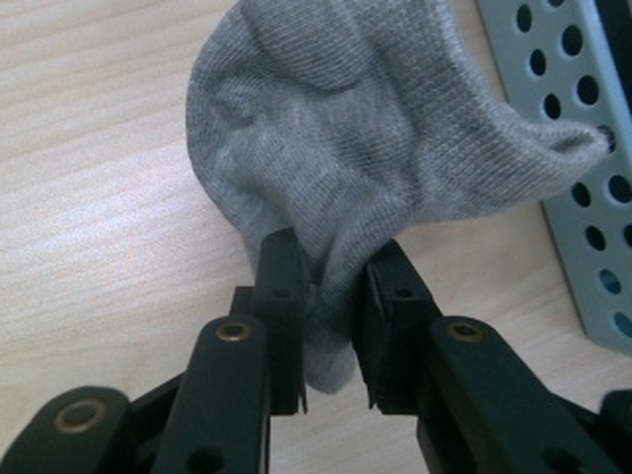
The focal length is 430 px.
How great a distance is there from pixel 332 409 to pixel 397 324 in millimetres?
91

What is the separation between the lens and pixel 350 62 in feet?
0.27

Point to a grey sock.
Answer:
(348, 157)

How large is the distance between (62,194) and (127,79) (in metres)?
0.04

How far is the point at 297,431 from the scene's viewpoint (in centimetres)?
15.2

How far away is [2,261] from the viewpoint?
0.14 metres

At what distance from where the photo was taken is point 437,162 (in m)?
0.08

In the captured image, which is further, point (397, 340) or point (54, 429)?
point (397, 340)

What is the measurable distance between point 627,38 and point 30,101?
200 millimetres

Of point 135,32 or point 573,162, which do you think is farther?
point 135,32

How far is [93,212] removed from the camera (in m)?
0.14

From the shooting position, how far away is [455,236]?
0.533 feet

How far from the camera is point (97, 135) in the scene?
141mm

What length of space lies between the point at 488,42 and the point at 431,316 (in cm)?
13.0

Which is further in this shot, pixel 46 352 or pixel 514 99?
pixel 514 99

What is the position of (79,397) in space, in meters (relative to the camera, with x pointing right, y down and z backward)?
(-0.032, 0.022, -0.056)

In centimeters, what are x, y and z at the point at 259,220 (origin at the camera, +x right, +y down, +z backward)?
(-1.5, -0.4, -11.0)

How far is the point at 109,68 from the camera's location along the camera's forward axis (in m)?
0.14
